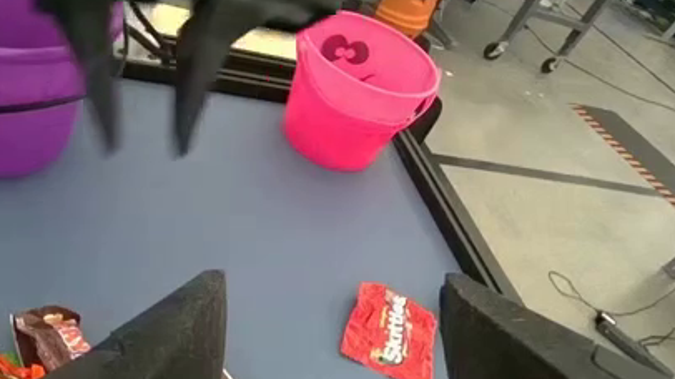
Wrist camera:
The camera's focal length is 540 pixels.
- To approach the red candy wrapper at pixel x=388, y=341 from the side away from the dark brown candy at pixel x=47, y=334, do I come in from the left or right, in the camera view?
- Right.
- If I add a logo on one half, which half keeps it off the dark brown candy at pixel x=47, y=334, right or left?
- Right.
